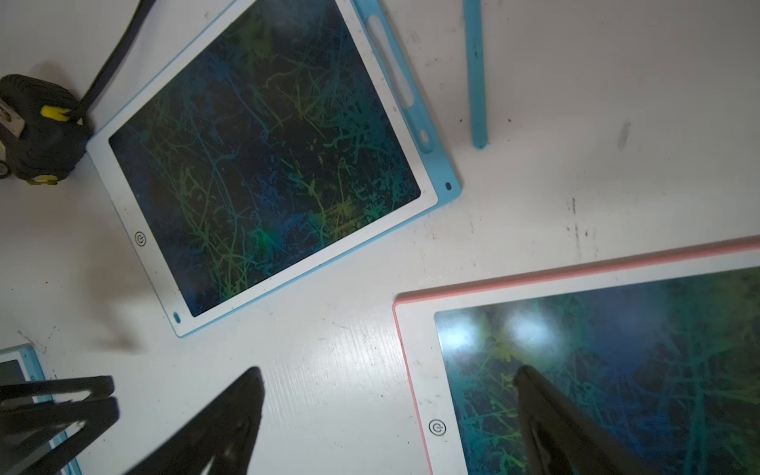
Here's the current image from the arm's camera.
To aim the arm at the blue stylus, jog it 5.3 cm right and 12.3 cm up.
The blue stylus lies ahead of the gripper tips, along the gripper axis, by 13.2 cm.
